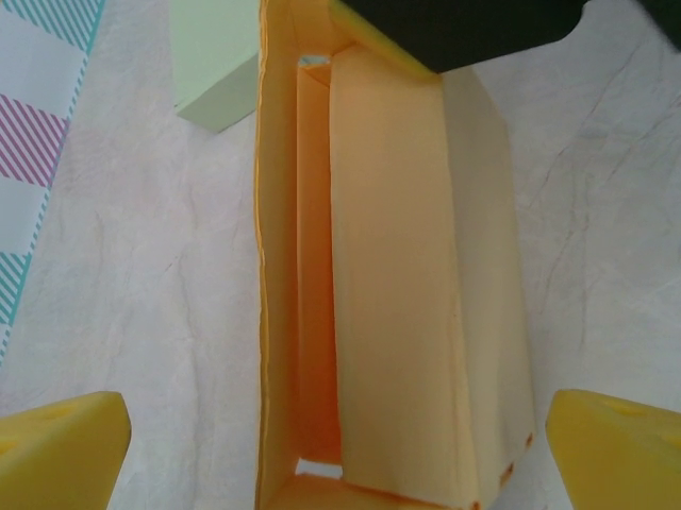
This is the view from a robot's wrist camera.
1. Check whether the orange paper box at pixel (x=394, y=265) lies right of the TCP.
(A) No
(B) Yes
B
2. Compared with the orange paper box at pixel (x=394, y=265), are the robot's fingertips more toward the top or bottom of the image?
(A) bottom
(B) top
A
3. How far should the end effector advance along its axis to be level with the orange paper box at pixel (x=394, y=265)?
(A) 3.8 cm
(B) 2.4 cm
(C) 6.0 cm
A
